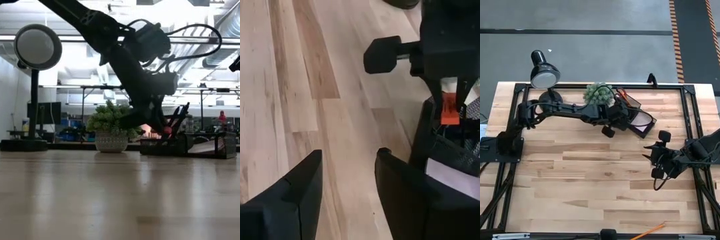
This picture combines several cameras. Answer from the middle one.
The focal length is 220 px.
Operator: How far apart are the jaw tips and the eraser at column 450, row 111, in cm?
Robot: 23.9
